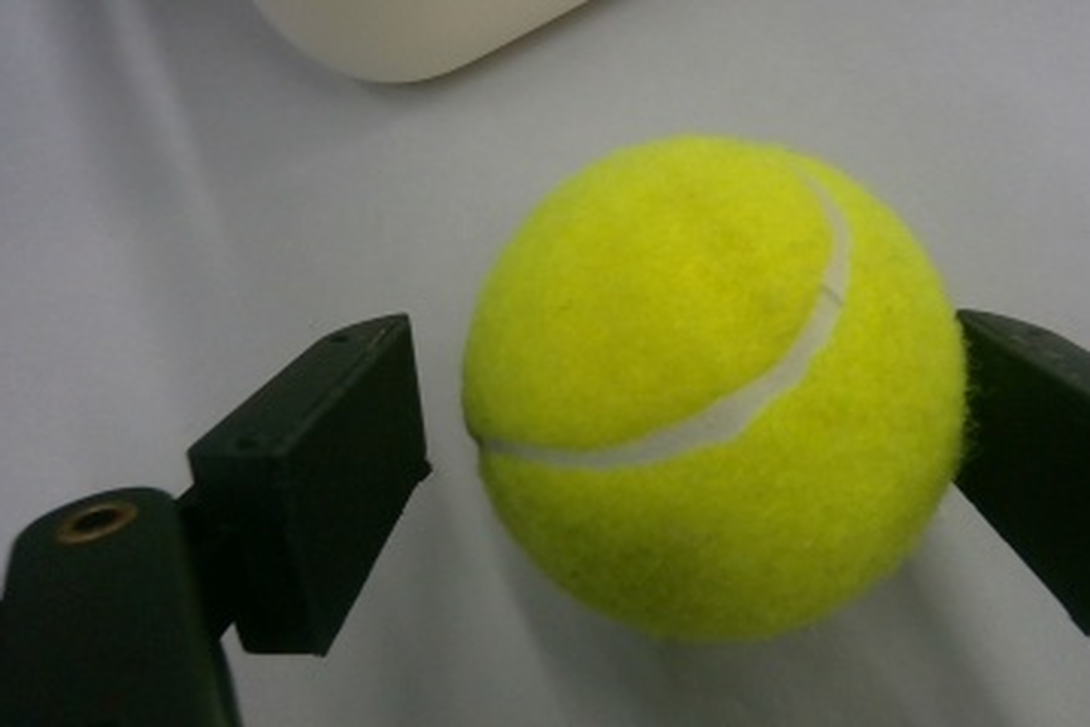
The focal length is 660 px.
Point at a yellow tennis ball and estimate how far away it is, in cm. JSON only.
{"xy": [716, 377], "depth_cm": 6.7}
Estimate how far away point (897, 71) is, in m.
0.149
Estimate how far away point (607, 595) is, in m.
0.075
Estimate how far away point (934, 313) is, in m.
0.078
